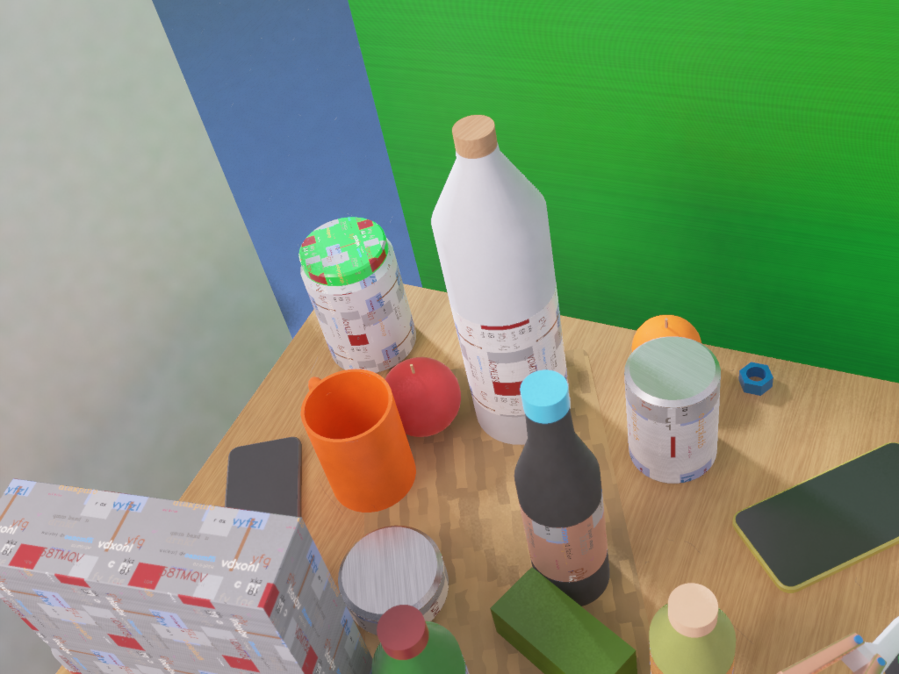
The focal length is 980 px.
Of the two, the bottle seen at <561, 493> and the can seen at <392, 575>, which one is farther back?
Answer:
can
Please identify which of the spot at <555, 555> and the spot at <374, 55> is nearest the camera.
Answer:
spot at <555, 555>
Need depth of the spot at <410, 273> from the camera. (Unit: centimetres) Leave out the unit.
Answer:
224.3
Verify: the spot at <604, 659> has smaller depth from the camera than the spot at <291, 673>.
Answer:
No
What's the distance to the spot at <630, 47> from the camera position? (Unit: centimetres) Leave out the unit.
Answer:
90.9
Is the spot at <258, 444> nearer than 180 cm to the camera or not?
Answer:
Yes
